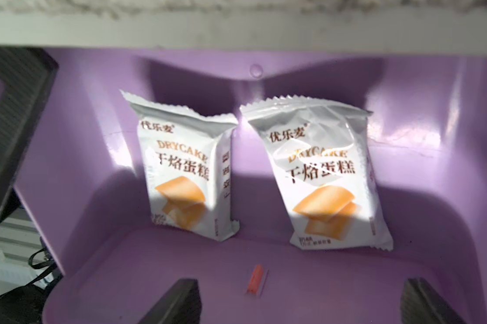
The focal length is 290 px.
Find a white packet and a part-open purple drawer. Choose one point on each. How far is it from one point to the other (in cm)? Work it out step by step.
White packet: pixel (312, 131), depth: about 14.1 cm
Part-open purple drawer: pixel (469, 142), depth: about 13.8 cm
Offset in the image plane: about 7.4 cm
Depth offset = 14.1 - 13.8 = 0.3 cm
Straight-line distance = sqrt(offset in the image plane^2 + depth offset^2) = sqrt(7.4^2 + 0.3^2) = 7.4 cm
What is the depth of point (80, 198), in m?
0.172
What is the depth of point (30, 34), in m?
0.065
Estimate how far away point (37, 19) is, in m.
0.063
